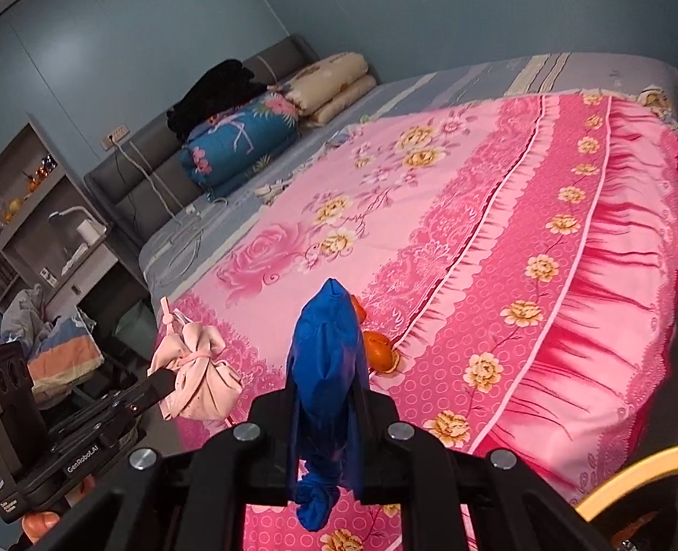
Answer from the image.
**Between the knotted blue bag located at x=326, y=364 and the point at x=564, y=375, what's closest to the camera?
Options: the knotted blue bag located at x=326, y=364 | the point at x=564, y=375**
the knotted blue bag located at x=326, y=364

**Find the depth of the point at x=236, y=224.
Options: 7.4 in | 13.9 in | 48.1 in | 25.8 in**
48.1 in

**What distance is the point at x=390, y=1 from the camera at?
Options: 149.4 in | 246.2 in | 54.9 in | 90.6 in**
54.9 in

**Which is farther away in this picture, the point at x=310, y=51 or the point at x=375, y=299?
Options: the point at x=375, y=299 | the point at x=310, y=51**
the point at x=310, y=51

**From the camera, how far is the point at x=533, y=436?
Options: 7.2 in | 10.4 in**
10.4 in

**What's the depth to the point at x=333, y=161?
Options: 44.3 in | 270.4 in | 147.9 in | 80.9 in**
44.3 in

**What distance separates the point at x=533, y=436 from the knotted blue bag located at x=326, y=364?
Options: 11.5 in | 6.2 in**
11.5 in

